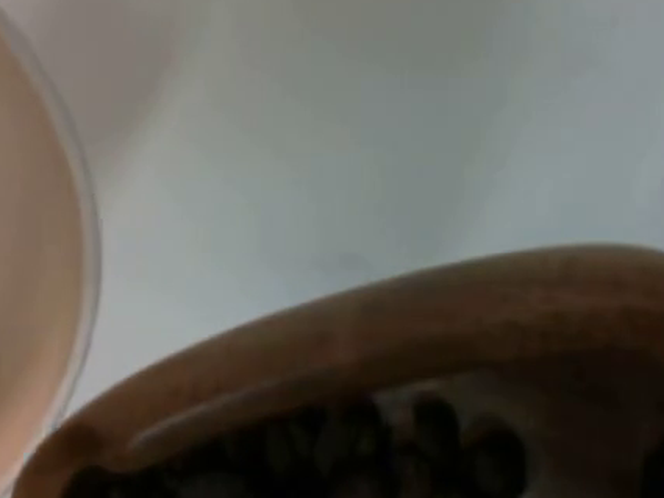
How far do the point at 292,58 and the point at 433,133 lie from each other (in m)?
0.054

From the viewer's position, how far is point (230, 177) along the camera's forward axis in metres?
0.325

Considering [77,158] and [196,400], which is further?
[77,158]

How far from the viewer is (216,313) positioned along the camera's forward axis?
329 mm

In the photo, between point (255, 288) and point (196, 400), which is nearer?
point (196, 400)

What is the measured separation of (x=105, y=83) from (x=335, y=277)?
3.92 inches

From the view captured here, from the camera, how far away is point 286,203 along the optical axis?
32.7 cm

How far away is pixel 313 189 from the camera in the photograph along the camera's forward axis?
0.328 metres

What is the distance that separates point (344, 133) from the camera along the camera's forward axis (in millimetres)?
327

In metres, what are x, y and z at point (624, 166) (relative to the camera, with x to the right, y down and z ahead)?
(0.104, -0.030, 0.335)

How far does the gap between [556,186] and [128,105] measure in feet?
0.490

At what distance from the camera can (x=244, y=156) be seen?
325 mm

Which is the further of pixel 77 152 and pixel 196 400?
pixel 77 152

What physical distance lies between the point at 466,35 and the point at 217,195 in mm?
102

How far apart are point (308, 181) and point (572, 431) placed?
0.719ft

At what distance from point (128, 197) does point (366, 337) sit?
23.5 cm

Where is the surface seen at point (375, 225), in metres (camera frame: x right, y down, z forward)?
(0.015, -0.008, 0.331)

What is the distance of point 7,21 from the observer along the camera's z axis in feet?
1.027

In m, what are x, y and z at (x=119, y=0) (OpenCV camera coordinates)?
(-0.069, -0.081, 0.317)

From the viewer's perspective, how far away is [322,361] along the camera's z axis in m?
0.101

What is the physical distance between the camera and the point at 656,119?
13.18 inches
